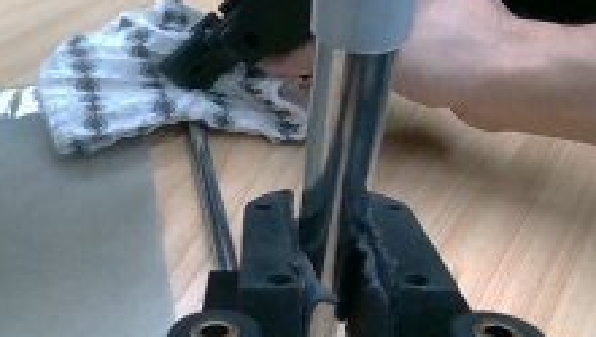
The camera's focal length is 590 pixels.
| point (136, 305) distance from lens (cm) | 23.2 |
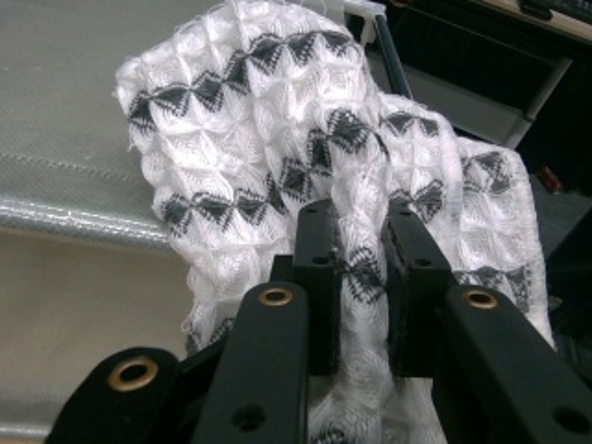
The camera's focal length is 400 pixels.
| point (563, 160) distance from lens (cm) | 172.9 |
